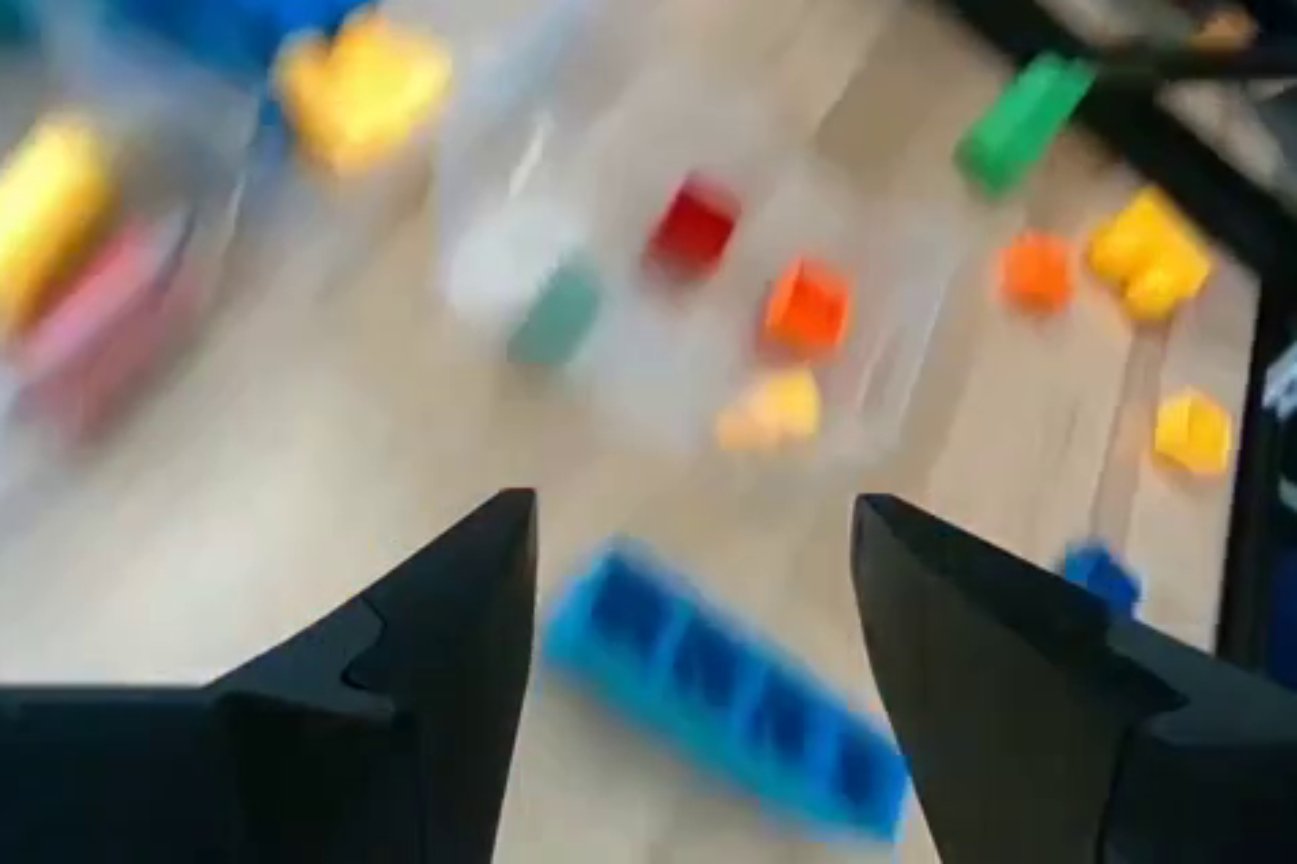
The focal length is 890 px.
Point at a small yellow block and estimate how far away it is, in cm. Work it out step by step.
Pixel: (1194, 426)
Opposite edges: (1193, 391), (1193, 470)
Size in the image = 470 - 391 = 79 px
Physical size ≈ 4.5 cm
Depth = focal length * physical size / size in the image = 890 * 4.5 / 79 = 50.7 cm
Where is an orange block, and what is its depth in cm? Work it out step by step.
Pixel: (807, 320)
Opposite edges: (773, 290), (846, 326)
Size in the image = sqrt((846 - 773)^2 + (326 - 290)^2) = 81 px
Physical size ≈ 3.8 cm
Depth = focal length * physical size / size in the image = 890 * 3.8 / 81 = 41.8 cm
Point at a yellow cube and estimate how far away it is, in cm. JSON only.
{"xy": [25, 227], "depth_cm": 27.9}
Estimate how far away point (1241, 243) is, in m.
0.616
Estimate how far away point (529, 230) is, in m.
0.397
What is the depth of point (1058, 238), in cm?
54.9
